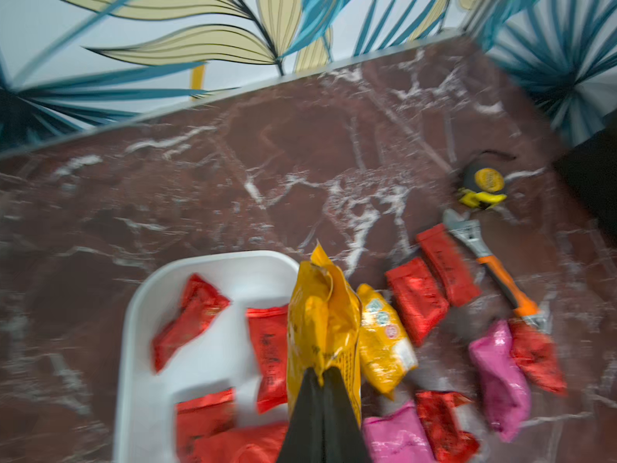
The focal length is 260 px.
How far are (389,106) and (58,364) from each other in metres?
0.562

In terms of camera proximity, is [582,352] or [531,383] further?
[582,352]

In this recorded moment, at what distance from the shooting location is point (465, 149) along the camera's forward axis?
467 millimetres

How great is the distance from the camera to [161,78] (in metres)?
0.380

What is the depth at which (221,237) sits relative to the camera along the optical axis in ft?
1.109

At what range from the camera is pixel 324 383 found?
8.3cm

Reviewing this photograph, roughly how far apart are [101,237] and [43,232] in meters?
0.060

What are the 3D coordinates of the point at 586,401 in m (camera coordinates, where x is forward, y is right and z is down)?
(0.332, 0.376, 0.215)

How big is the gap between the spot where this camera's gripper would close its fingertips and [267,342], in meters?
0.184

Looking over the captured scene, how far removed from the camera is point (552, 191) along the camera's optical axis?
464mm

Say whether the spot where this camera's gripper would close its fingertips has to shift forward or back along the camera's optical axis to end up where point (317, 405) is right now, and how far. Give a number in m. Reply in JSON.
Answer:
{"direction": "back", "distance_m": 0.022}

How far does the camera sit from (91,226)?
319 millimetres

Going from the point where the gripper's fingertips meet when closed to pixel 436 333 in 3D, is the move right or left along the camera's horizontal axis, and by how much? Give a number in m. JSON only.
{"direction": "right", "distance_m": 0.165}

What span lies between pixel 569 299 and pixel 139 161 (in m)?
0.662

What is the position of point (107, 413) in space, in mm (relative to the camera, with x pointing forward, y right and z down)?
(260, -192, 163)

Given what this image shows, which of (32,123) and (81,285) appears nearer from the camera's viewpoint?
(81,285)

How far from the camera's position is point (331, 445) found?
0.061m

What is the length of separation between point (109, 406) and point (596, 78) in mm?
929

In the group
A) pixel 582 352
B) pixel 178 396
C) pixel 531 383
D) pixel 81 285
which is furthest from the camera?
pixel 582 352

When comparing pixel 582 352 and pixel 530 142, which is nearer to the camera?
pixel 582 352

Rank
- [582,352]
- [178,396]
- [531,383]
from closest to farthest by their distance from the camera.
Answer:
[178,396] → [531,383] → [582,352]

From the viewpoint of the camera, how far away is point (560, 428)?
1.034 feet

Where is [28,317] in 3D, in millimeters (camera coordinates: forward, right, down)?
(278, -285, 82)

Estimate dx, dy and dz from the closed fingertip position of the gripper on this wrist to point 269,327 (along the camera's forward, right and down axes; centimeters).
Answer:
(18.1, -4.5, 4.4)

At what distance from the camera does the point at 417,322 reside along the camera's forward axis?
1.010 ft

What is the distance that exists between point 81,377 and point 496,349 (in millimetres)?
435

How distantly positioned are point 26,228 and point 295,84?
1.336 ft
